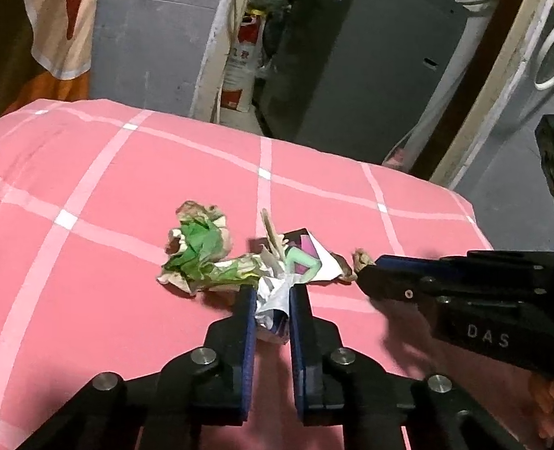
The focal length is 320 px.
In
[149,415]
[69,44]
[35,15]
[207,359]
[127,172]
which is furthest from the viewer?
[69,44]

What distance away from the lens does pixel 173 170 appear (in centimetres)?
19.3

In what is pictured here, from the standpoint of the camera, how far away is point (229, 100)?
1.449 metres

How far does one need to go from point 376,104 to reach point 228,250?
3.514 ft

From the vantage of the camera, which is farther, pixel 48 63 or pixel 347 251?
pixel 48 63

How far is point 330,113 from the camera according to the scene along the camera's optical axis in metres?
1.038

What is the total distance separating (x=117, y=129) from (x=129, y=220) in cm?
8.6

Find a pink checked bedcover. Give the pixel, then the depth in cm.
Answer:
[49, 194], 13.3 cm

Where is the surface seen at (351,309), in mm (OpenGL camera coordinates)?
(42, -48, -172)

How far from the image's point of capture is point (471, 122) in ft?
2.464

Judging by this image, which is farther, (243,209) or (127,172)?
(243,209)

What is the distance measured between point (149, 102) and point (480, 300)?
0.615 meters

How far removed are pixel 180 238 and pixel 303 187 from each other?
5.23 inches

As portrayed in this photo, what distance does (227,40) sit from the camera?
514 mm

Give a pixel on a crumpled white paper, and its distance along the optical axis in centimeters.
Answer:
(273,315), 12.0 centimeters

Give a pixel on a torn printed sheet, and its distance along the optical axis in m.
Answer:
(309, 259), 0.181 m

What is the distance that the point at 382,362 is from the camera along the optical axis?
0.150 meters

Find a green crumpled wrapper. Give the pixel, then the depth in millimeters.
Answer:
(200, 249), 132 millimeters

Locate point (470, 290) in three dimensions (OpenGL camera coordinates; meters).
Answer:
(0.093, -0.032, -0.130)

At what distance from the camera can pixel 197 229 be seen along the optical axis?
0.447ft

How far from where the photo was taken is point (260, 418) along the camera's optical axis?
0.109 meters

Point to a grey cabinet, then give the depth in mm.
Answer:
(372, 59), 916 mm
